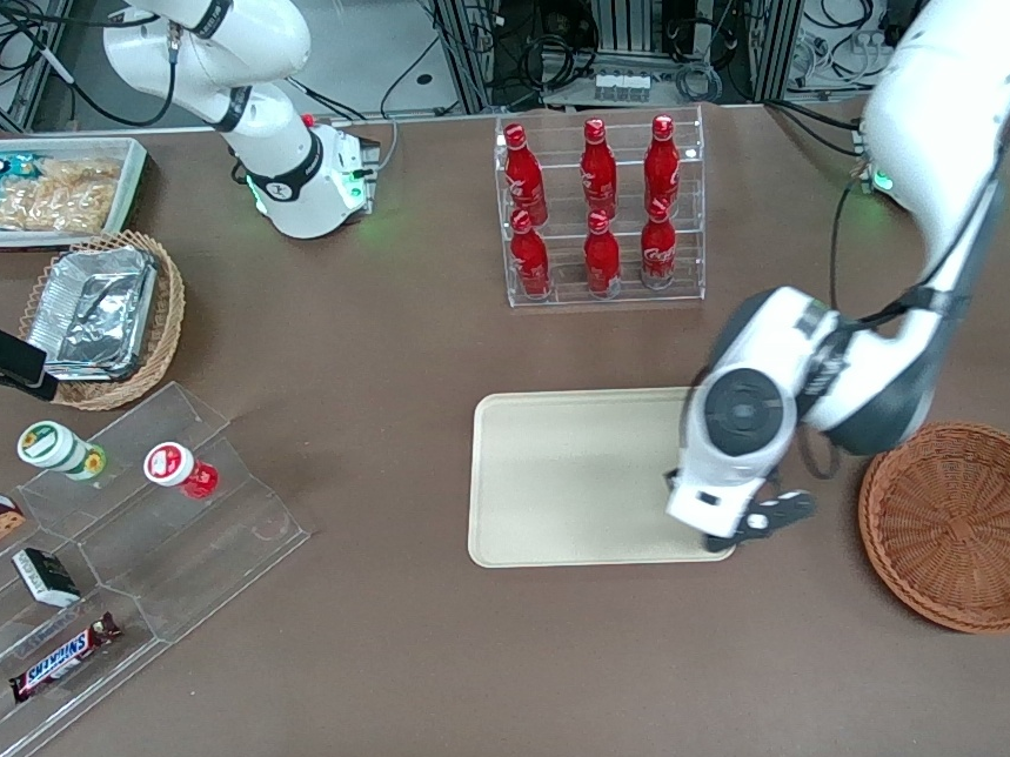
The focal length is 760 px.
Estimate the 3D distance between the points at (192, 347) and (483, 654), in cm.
70.2
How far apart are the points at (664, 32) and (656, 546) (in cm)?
164.2
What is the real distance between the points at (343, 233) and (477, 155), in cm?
27.4
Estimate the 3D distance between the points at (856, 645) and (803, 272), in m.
0.587
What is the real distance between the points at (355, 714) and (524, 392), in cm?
51.0
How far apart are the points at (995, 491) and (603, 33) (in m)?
1.736
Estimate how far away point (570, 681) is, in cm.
101.5
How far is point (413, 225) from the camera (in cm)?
131.0
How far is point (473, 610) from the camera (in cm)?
105.5
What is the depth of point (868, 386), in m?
0.621
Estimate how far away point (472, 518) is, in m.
1.101
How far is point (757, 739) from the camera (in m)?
0.976
